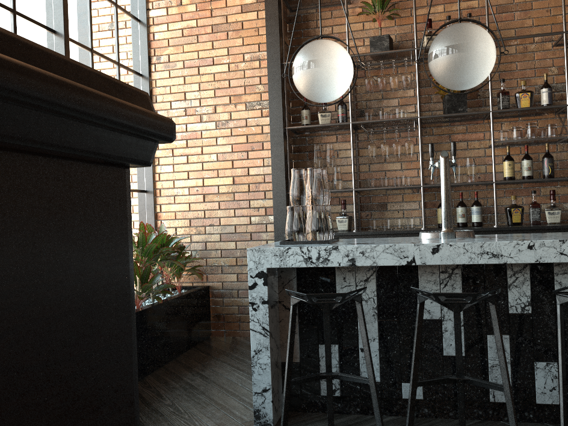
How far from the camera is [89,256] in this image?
354 millimetres

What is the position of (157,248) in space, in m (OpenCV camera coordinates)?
(-0.99, 0.28, 4.18)

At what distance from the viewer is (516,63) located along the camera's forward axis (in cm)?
459

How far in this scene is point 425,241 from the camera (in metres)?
2.65

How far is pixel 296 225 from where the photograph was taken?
9.50 feet

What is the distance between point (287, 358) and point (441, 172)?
126cm

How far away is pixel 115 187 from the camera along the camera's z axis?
39 cm

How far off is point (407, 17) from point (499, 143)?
139cm

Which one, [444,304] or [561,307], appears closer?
[561,307]

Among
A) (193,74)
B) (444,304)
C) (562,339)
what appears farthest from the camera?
(193,74)

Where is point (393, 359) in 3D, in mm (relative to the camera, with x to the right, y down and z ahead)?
(558, 749, 2727)

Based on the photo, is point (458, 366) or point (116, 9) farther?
point (116, 9)

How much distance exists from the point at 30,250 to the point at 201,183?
457 cm

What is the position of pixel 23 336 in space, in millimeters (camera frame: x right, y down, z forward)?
(-142, 68, 292)

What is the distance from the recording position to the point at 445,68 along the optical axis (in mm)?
2687

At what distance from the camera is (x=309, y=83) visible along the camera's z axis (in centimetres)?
284

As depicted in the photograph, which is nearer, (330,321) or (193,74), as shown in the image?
(330,321)

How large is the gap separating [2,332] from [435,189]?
470cm

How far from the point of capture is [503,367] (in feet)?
7.18

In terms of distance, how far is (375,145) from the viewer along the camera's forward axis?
454cm

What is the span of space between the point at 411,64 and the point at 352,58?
0.56m

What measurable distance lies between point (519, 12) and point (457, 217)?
185cm

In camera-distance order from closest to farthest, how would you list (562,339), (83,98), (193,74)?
(83,98) < (562,339) < (193,74)
